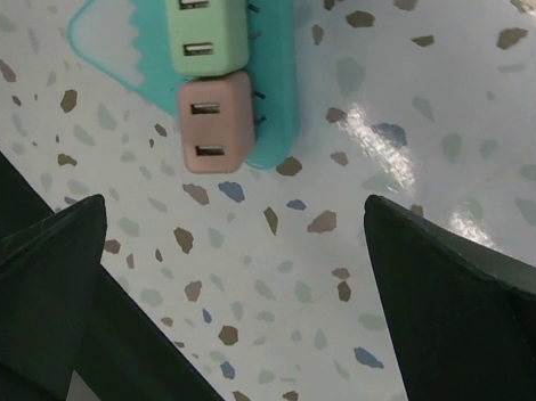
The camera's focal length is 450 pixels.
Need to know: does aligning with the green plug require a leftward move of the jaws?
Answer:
yes
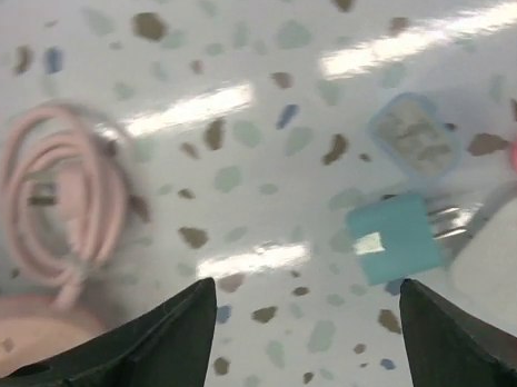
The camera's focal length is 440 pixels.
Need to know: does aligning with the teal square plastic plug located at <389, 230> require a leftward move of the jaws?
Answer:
no
